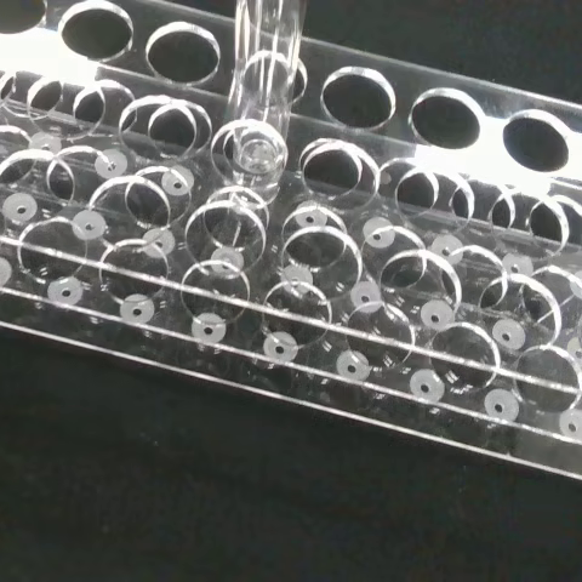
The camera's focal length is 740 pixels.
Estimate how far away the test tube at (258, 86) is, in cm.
19.7
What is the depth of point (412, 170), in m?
0.193
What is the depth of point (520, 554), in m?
0.223
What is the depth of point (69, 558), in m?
0.214
